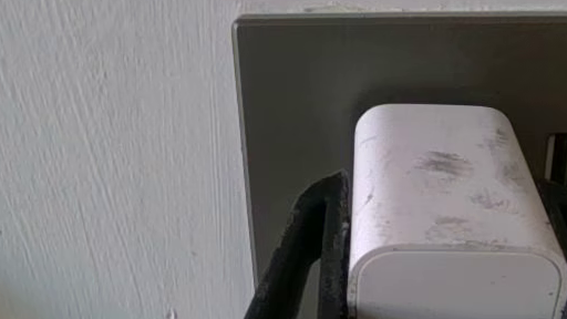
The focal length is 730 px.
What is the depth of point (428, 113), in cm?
13.0
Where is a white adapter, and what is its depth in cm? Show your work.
Position in the image: (461, 279)
Edges: (353, 313), (560, 313)
Size in the image = 560 - 353 = 207 px
Actual size ~ 2.9 cm
Depth = focal length * actual size / size in the image = 730 * 2.9 / 207 = 10.2 cm
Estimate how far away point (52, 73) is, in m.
0.14
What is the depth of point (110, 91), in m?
0.14
